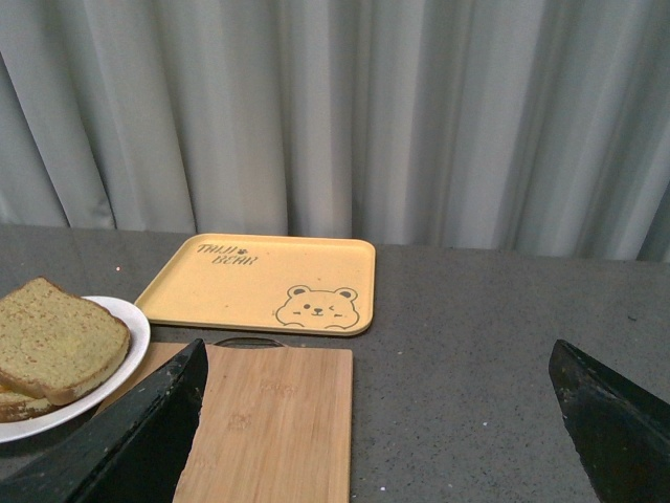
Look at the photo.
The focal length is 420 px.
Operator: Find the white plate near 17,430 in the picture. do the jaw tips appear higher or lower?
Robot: higher
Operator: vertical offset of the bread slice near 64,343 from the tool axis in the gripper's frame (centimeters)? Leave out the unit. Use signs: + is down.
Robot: 20.7
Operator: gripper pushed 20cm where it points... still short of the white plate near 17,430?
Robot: no
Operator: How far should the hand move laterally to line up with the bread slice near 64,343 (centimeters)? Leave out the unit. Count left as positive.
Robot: 27.6
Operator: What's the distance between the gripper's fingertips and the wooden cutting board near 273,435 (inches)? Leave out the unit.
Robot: 12.0
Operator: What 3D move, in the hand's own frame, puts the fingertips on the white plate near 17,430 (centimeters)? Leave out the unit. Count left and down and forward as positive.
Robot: 28.8, 24.4, 16.1
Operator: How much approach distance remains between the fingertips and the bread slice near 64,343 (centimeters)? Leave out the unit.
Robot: 23.2
